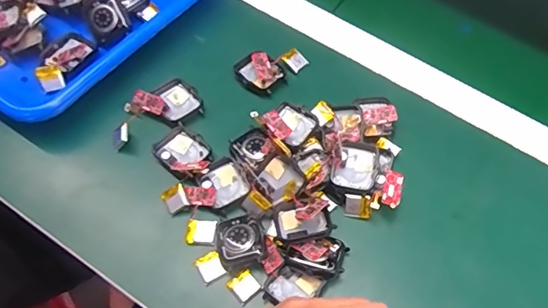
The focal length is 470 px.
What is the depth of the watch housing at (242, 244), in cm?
36.5
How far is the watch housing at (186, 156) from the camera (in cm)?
40.8
